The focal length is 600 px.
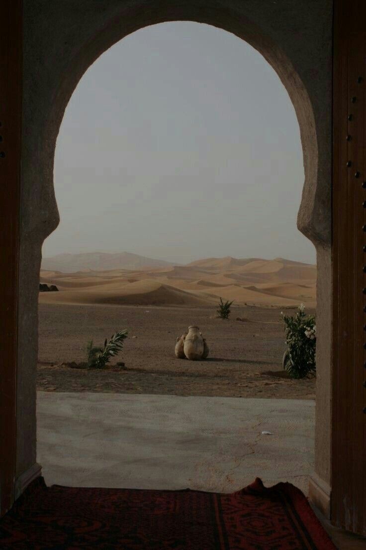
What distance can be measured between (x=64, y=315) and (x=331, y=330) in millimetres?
21144

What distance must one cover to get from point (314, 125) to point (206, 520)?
8.54ft

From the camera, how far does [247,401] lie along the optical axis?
283 inches

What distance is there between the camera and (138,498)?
13.5 feet

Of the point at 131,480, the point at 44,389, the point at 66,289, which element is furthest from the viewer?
the point at 66,289

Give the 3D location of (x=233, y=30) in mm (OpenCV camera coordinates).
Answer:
(383, -1835, 4500)

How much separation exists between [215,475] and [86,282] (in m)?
41.6

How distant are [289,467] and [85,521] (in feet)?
6.32

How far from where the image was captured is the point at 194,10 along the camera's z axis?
4387 mm

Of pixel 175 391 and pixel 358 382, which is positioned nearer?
pixel 358 382

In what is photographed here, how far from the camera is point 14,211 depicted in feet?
12.4

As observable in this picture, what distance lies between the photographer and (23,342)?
398 cm

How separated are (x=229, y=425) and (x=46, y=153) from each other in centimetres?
336

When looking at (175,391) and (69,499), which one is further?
(175,391)

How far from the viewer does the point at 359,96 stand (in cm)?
373

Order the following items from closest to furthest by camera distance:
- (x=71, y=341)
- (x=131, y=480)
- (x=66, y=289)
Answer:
1. (x=131, y=480)
2. (x=71, y=341)
3. (x=66, y=289)

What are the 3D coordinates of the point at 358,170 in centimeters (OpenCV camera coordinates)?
(109, -65, 371)

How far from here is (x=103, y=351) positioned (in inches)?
476

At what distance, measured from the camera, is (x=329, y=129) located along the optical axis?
154 inches

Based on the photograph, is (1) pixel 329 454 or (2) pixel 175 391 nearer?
(1) pixel 329 454

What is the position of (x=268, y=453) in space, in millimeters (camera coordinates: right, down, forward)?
(744, 1542, 5199)

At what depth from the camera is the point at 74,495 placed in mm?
4109

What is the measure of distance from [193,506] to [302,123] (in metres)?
2.73
